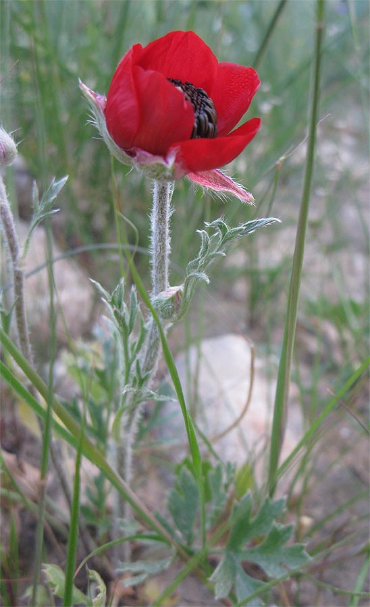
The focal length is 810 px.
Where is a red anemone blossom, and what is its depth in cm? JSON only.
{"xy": [177, 111], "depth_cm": 20.3}
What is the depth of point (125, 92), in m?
0.206
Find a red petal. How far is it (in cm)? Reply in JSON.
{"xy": [123, 102], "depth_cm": 20.7}
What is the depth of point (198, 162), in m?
0.205
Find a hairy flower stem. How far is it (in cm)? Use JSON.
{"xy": [152, 338], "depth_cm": 24.6}
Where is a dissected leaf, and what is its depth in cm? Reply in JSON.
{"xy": [256, 553], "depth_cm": 27.9}
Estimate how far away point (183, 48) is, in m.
0.228
